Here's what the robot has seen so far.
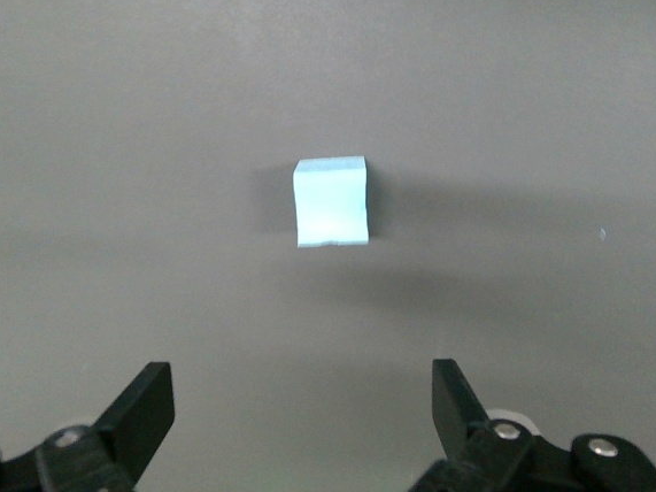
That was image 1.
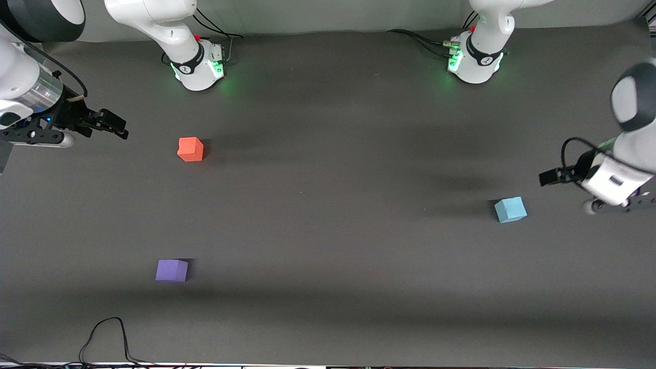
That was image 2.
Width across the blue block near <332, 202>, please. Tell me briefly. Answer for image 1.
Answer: Best guess: 62 mm.
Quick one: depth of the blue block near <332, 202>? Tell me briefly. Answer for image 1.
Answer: The camera is 379 mm from the blue block near <332, 202>.
